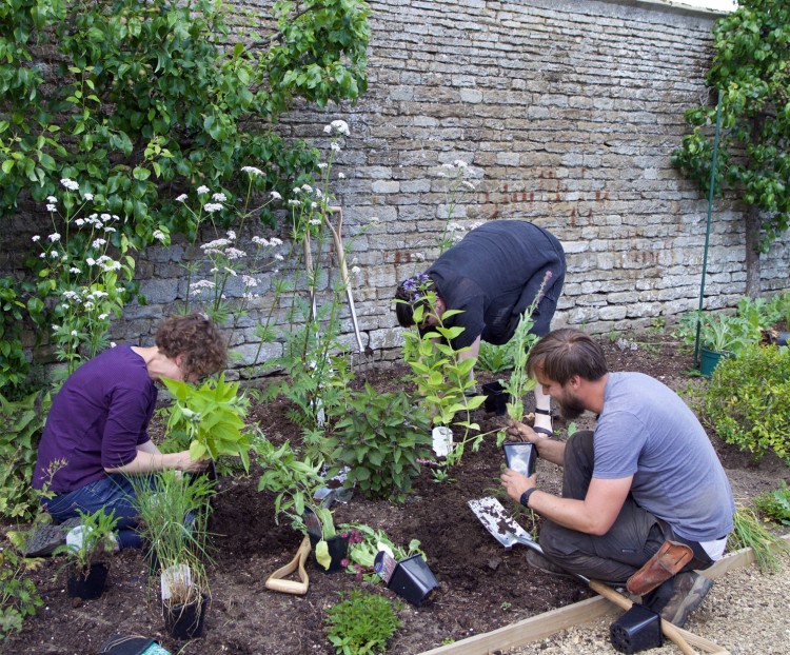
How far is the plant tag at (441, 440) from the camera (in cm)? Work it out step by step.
Edge pixels: (442, 426), (442, 457)
True size ≈ 17.4 cm
Size in pixels = 457 − 426 = 31 px
Focal length ≈ 760 px
Depth = focal length × true size / size in pixels = 760 × 17.4 / 31 = 426.6 cm
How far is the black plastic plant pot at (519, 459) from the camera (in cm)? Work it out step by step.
Edge pixels: (526, 442), (526, 477)
True size ≈ 15.6 cm
Size in pixels = 477 − 442 = 35 px
Depth = focal length × true size / size in pixels = 760 × 15.6 / 35 = 338.7 cm
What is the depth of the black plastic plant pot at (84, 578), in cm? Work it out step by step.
Edge pixels: (66, 580), (106, 580)
True size ≈ 15.2 cm
Size in pixels = 106 − 66 = 40 px
Depth = focal length × true size / size in pixels = 760 × 15.2 / 40 = 288.8 cm
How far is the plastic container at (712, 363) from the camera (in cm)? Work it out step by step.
Edge pixels: (708, 348), (708, 378)
True size ≈ 26.0 cm
Size in pixels = 378 − 348 = 30 px
Depth = focal length × true size / size in pixels = 760 × 26.0 / 30 = 658.7 cm
